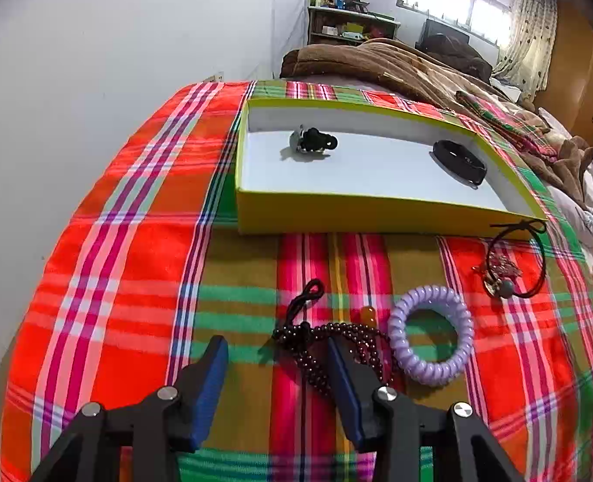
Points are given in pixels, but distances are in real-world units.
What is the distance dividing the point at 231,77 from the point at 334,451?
1.462 m

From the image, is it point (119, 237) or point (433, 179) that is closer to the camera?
point (119, 237)

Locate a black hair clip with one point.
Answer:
[313, 141]

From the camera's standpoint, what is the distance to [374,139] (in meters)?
0.256

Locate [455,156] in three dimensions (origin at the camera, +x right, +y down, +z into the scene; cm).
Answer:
(16.1, -8.9, 22.7)

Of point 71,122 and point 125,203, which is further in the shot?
point 71,122

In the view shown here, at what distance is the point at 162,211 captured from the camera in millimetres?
169

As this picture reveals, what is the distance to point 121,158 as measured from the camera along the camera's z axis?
0.212 meters

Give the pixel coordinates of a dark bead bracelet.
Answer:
[323, 344]

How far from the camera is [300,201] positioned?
14.2 cm

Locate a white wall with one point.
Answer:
(41, 105)

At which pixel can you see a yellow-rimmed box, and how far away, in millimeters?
[366, 216], 155 millimeters

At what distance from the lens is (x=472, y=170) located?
0.725ft

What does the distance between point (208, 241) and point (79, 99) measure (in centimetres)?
76.5

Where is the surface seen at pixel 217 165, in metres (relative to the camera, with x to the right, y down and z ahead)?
(-0.063, -0.063, 0.206)

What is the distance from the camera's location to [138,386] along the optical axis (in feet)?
0.321

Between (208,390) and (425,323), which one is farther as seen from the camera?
(425,323)

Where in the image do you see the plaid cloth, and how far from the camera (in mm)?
(128, 257), 142 mm

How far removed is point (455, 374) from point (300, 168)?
177mm

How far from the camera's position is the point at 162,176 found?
0.640 ft

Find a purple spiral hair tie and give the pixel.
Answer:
(431, 335)

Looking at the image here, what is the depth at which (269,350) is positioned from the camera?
0.390 feet

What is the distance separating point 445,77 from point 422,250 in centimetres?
97.9
